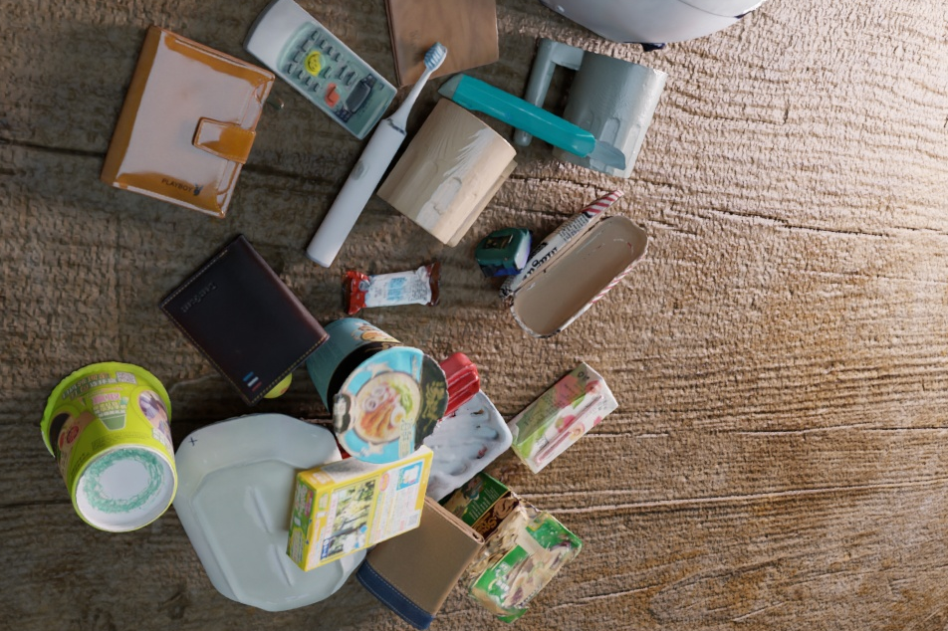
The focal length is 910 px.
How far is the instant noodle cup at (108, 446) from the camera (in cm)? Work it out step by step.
Edges: (108, 362), (108, 532)
Actual size: about 14.2 cm
Size in the image = 532 - 362 = 170 px
Distance from the camera = focal length * actual size / size in the image = 910 * 14.2 / 170 = 76.0 cm
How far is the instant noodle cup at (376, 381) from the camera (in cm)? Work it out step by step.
Edges: (307, 357), (432, 432)
Actual size: about 13.3 cm
Size in the image = sqrt((432 - 307)^2 + (432 - 357)^2) = 146 px
Distance from the camera = focal length * actual size / size in the image = 910 * 13.3 / 146 = 82.9 cm
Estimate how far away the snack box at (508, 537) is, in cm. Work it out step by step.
Edges: (444, 499), (546, 584)
Actual size: about 14.2 cm
Size in the image = sqrt((546 - 444)^2 + (584 - 499)^2) = 133 px
Distance from the camera = focal length * actual size / size in the image = 910 * 14.2 / 133 = 97.2 cm
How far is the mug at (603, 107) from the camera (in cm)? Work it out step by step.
Edges: (525, 91), (649, 126)
Actual size: about 12.2 cm
Size in the image = sqrt((649 - 525)^2 + (126 - 91)^2) = 129 px
Distance from the camera = focal length * actual size / size in the image = 910 * 12.2 / 129 = 86.1 cm
